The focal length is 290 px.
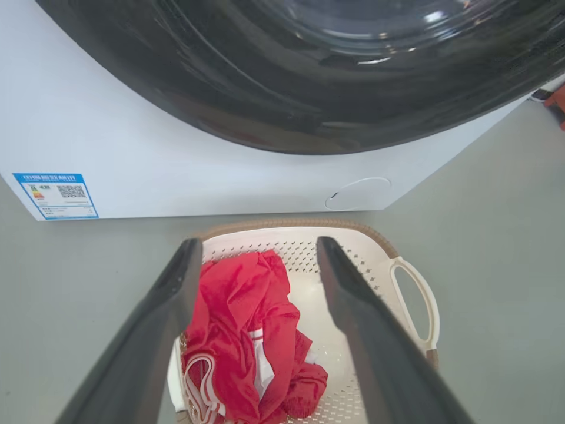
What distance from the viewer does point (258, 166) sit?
1.256ft

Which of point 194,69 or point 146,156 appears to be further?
point 146,156

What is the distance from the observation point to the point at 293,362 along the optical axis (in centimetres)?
35.5

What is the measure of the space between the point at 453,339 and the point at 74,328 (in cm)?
58.8

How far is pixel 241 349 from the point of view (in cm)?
33.1

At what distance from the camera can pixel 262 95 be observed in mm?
251

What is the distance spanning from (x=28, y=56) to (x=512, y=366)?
775mm

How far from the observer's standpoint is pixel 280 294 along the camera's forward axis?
377mm

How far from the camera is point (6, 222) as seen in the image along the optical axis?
1.257ft

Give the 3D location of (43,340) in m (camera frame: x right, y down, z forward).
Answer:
(-0.308, 0.166, 0.339)

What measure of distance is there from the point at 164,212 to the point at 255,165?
17.5 cm

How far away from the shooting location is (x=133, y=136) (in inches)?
11.57

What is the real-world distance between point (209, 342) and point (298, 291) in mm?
166

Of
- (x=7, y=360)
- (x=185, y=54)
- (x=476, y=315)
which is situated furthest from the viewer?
(x=476, y=315)

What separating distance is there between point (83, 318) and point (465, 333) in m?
0.61

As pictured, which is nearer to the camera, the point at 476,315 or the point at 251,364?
the point at 251,364

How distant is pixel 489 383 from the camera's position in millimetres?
479

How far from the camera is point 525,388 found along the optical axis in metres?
0.49

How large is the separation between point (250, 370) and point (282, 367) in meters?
0.04

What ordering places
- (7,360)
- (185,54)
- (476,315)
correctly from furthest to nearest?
(476,315) > (7,360) > (185,54)

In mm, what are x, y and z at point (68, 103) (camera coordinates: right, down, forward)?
(-196, -100, 240)

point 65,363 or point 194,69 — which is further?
point 65,363

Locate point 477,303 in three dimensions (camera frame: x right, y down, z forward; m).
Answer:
(0.366, 0.173, 0.557)
